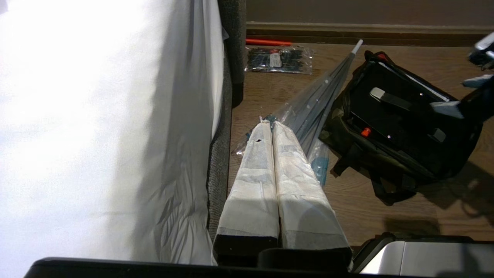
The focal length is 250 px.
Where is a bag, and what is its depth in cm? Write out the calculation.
Location: (410, 143)
Edges: (370, 178), (430, 83)
Apparent span = √((430 − 370)² + (178 − 83)²) = 112 px
Physical span ≈ 29.1 cm
Distance from the camera = focal length × physical span / apparent span = 250 × 29.1 / 112 = 65.0 cm
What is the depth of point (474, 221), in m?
0.681
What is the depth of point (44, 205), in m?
0.142
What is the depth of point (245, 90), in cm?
82.9
